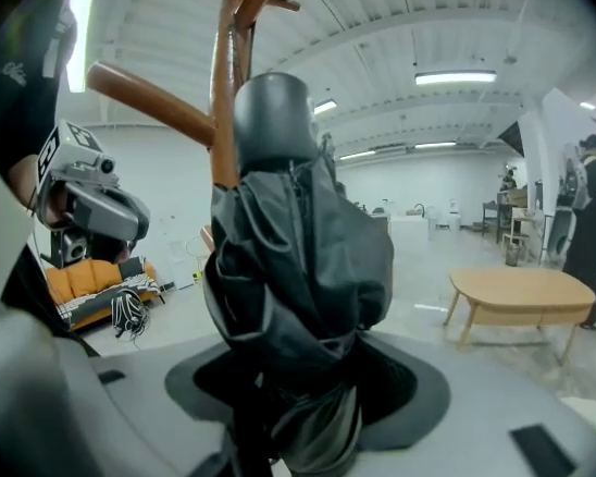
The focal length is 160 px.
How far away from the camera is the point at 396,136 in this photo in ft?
12.81

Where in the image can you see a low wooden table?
[525,293]

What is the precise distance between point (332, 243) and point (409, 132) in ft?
18.68

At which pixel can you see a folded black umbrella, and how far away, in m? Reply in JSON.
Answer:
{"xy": [297, 289], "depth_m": 0.059}

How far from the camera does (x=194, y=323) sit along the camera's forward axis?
1.31 metres

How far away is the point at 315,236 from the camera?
0.06 m

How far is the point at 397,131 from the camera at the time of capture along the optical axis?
12.028 feet

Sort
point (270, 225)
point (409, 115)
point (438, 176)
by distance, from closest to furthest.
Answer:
point (270, 225) → point (409, 115) → point (438, 176)

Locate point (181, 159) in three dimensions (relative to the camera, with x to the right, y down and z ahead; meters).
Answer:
(-2.106, -1.440, 2.473)

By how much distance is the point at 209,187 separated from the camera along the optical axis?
9.653 feet

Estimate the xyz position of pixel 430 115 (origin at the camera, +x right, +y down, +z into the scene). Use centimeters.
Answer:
(300.6, -291.0, 263.6)

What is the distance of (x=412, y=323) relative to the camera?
992 millimetres

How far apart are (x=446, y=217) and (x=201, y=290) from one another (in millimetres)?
6821

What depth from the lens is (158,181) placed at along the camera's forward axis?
219.3 centimetres

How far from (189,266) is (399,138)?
599.8 centimetres

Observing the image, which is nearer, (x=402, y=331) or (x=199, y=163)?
(x=402, y=331)

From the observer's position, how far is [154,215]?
2.14m

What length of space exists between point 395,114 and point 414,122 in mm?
757

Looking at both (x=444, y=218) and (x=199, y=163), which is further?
(x=444, y=218)
